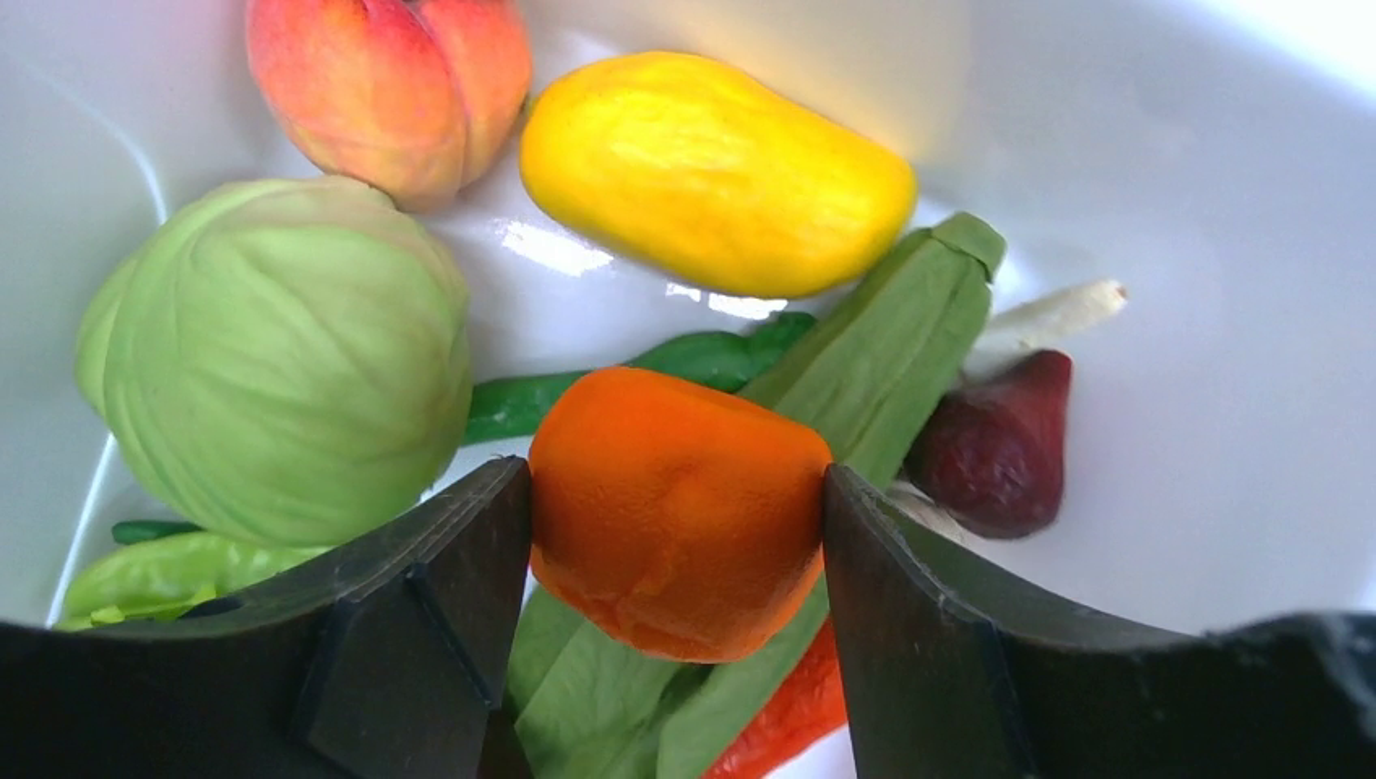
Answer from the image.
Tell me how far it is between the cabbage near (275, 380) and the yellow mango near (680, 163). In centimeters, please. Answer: About 11 cm
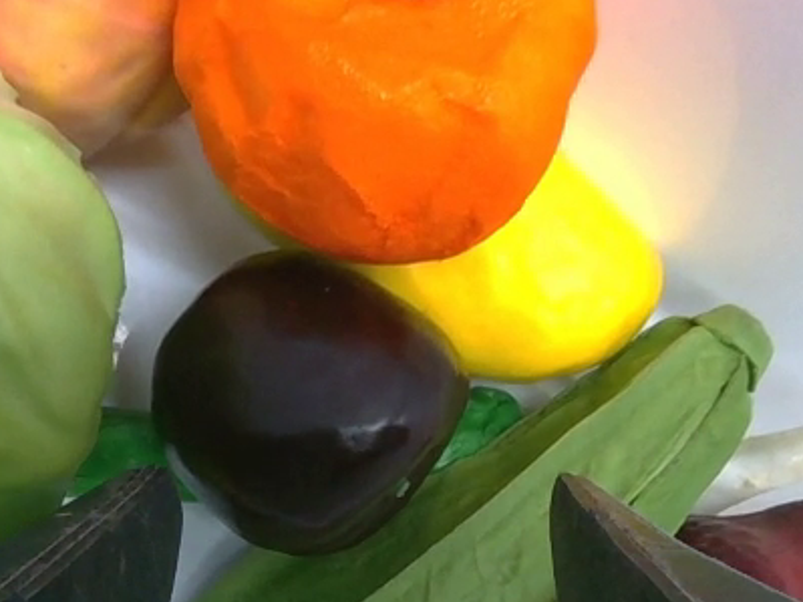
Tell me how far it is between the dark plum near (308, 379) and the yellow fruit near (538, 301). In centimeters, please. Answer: About 7 cm
